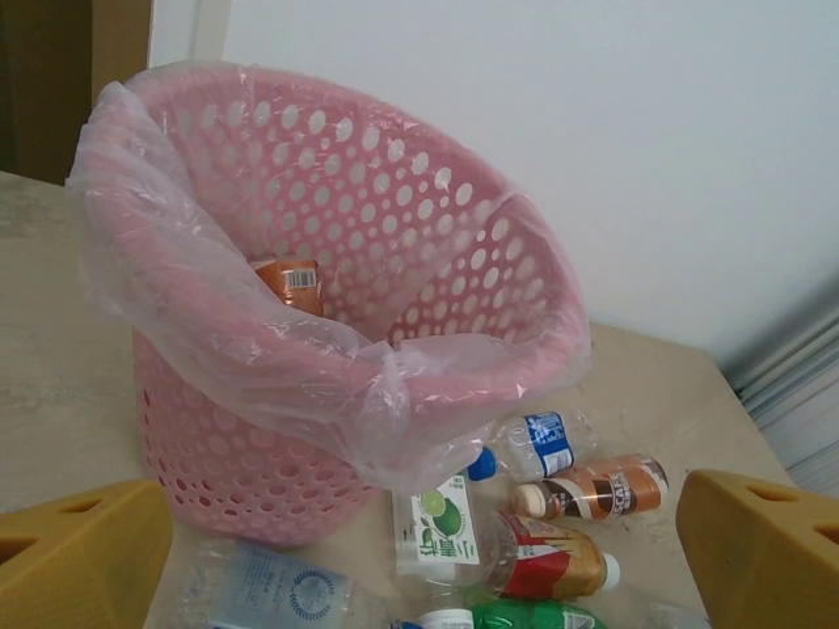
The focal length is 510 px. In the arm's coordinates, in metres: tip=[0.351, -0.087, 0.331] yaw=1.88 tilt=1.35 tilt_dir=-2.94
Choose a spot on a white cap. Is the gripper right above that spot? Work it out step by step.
White cap: at (612, 569)
Going straight down, the gripper lands: below the picture
Offset right in the picture ≈ 0.308 m
Offset up in the picture ≈ 0.142 m
Picture right, in the arm's axes = (cos(yaw), sin(yaw)) = (cos(1.88), sin(1.88)) = (-0.304, 0.953)
Picture up, in the arm's axes = (-sin(yaw), cos(yaw)) = (-0.953, -0.304)
Move = offset right * picture right + offset up * picture up = 0.308 * (-0.304, 0.953) + 0.142 * (-0.953, -0.304) = (-0.229, 0.250) m
Goal = tip + move = (0.351, -0.087) + (-0.229, 0.250) = (0.122, 0.163) m
Length of the move = sqrt((-0.229)^2 + 0.250^2) = 0.339 m
Lined up (within 0.02 m)? 0.339 >= 0.02, so no
